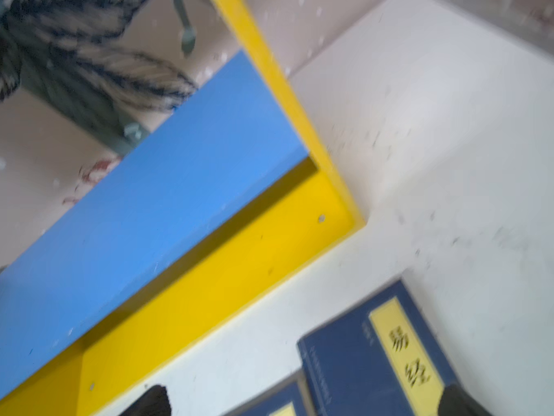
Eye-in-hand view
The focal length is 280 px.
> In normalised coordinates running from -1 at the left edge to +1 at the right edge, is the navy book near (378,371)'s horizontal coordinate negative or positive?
positive
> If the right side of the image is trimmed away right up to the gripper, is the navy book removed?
yes
